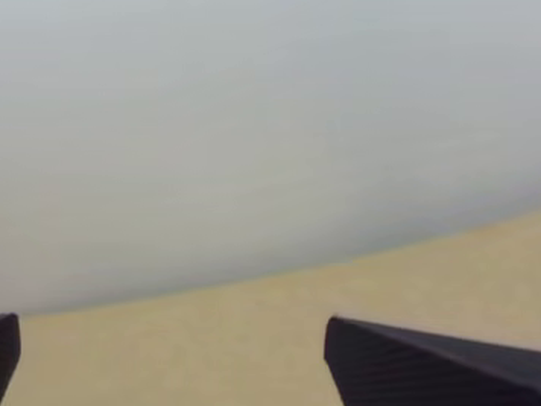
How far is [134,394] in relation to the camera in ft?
1.115

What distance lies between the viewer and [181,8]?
531 mm

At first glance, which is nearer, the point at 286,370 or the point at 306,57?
the point at 286,370

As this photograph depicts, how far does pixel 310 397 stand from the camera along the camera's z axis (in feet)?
1.053

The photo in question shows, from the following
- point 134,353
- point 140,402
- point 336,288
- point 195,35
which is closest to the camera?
point 140,402

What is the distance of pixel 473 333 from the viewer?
1.190ft

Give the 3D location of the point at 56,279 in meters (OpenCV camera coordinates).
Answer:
(-0.240, 0.088, 0.556)

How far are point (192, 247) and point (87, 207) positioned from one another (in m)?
0.125

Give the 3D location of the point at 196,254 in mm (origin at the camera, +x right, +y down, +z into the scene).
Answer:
(-83, 58, 587)

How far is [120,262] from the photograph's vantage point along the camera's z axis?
1.868ft

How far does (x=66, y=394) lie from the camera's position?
13.39 inches

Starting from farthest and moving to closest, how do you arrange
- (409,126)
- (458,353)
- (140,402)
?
(409,126) > (140,402) > (458,353)

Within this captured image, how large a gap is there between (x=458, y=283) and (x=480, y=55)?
0.327m

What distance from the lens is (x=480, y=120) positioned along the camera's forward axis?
639 millimetres

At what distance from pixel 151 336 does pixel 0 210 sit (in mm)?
249

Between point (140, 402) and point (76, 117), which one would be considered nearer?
point (140, 402)

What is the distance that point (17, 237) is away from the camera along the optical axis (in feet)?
1.765

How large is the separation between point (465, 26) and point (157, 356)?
0.528 metres

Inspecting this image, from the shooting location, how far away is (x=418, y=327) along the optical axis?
387 mm

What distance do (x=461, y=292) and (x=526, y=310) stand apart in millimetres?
66

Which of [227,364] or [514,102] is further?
[514,102]

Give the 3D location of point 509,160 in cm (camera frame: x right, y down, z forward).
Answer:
(32.8, -5.5, 66.0)
